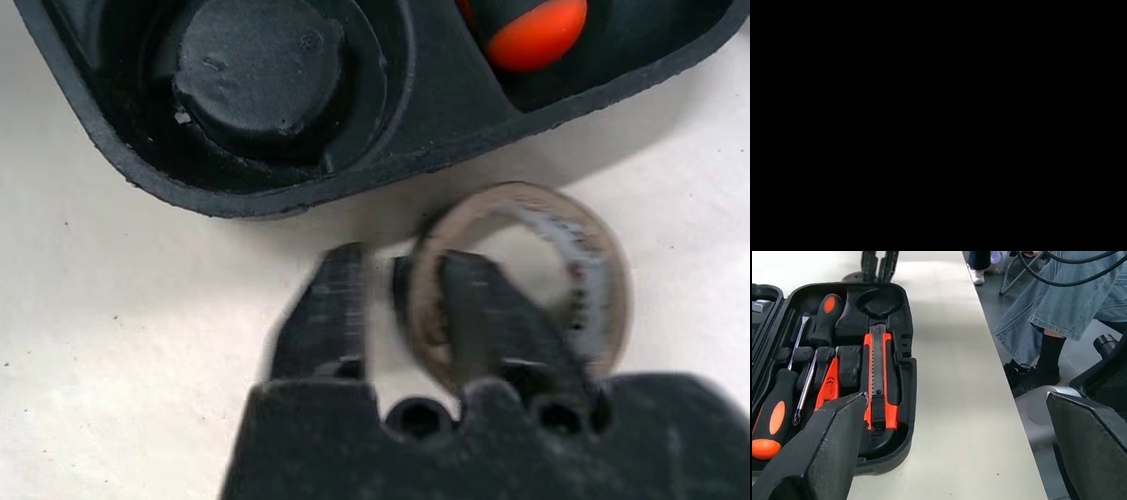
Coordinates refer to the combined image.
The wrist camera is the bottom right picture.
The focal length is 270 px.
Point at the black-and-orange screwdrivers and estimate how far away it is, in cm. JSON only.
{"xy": [777, 420], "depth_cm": 21.1}
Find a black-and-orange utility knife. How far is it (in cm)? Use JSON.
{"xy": [879, 383], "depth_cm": 24.4}
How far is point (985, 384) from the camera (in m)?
0.28
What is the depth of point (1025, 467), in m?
0.22
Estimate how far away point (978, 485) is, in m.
0.21
